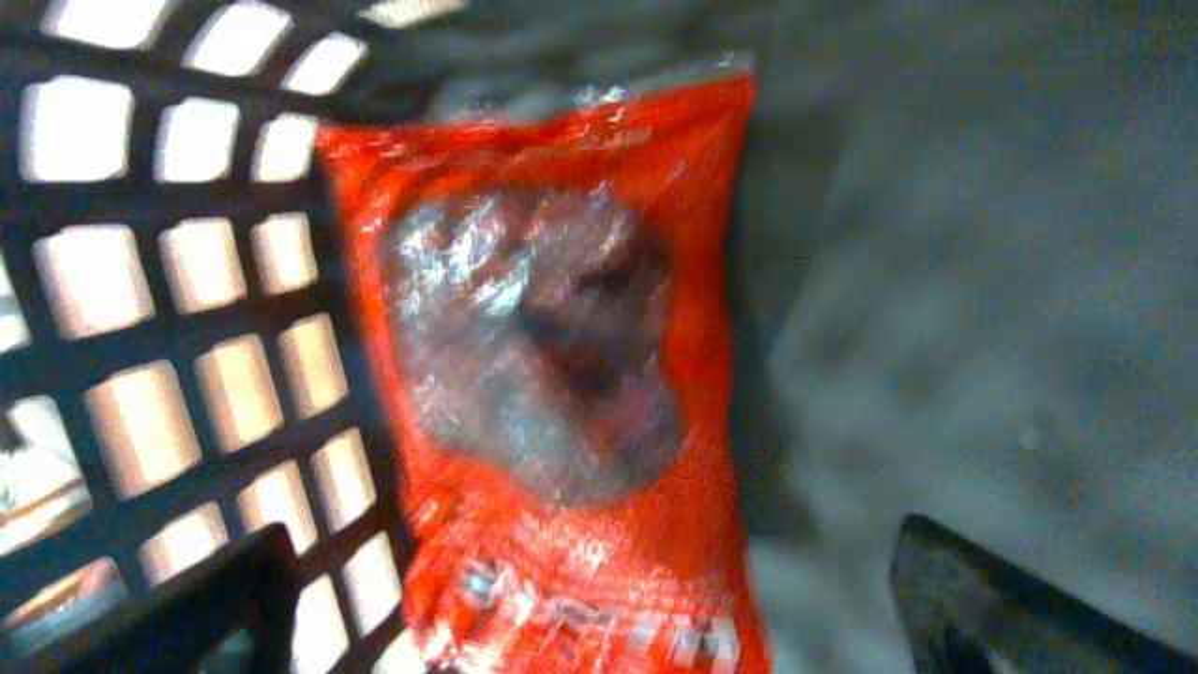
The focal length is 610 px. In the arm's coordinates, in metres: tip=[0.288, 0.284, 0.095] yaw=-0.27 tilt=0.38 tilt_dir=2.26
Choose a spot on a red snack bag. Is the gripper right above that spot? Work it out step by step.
Red snack bag: pixel (534, 233)
Where the gripper would land: (657, 446)
Error right in the image ≈ -0.029 m
Error up in the image ≈ 0.046 m
Image right, in the arm's axes = (cos(yaw), sin(yaw)) = (cos(-0.27), sin(-0.27)) = (0.964, -0.267)
Image up, in the arm's axes = (-sin(yaw), cos(yaw)) = (0.267, 0.964)
Move = error right × image right + error up × image up = -0.029 × (0.964, -0.267) + 0.046 × (0.267, 0.964) = (-0.016, 0.052) m
Target = tip + move = (0.288, 0.284) + (-0.016, 0.052) = (0.272, 0.336) m
Length of the move = √((-0.016)² + 0.052²) = 0.054 m
Lined up (within 0.02 m)? 0.054 ≥ 0.02, so no
